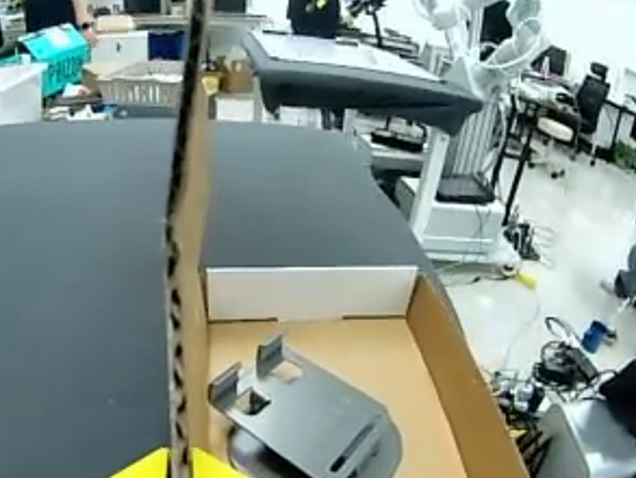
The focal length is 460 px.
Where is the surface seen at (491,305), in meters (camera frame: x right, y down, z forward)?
(0.734, 0.247, 1.800)

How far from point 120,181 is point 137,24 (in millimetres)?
4161

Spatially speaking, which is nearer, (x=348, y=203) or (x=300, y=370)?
(x=300, y=370)

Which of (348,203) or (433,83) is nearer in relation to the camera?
(348,203)

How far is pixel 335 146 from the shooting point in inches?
24.87

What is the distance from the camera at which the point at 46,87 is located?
133.8cm

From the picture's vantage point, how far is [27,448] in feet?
0.56

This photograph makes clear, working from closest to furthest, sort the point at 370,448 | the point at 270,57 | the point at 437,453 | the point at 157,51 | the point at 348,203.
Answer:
the point at 370,448 → the point at 437,453 → the point at 348,203 → the point at 270,57 → the point at 157,51

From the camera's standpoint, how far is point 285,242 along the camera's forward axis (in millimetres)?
379

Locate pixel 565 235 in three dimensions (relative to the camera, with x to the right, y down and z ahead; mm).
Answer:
(1611, -64, 2640)

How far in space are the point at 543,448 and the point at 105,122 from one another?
108.0cm

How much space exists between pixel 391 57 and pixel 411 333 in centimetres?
176.8

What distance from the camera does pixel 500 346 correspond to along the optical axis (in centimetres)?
158.8

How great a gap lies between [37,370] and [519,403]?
138.5cm

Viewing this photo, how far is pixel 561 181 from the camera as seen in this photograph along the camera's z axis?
3685 mm

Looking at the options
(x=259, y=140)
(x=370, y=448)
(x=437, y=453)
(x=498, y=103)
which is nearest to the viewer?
(x=370, y=448)

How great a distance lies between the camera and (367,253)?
38.7 cm

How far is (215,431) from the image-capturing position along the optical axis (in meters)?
0.21

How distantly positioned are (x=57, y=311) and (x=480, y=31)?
2037 millimetres

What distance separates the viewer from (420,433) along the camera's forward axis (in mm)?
229

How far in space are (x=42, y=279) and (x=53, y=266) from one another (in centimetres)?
1.8

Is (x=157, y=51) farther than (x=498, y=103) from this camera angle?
Yes

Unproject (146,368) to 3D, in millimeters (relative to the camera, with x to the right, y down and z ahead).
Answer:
(-93, 72, 234)
